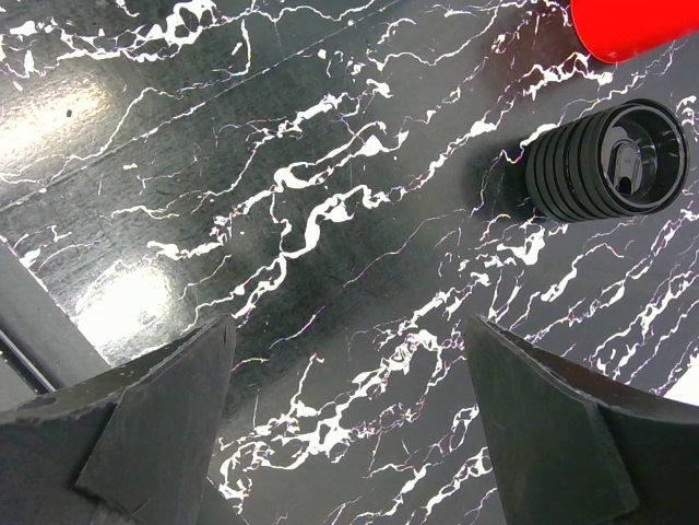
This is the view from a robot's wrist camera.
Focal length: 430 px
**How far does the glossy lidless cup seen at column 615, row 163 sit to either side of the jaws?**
21.4 cm right, approximately.

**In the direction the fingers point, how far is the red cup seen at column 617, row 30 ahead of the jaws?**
Approximately 33.6 cm.

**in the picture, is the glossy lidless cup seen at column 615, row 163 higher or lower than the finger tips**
In the picture, the glossy lidless cup seen at column 615, row 163 appears higher than the finger tips.

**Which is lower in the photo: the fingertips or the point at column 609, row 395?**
The point at column 609, row 395 is lower in the photo.

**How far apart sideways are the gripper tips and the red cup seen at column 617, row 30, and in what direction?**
From here, 24.6 cm right.

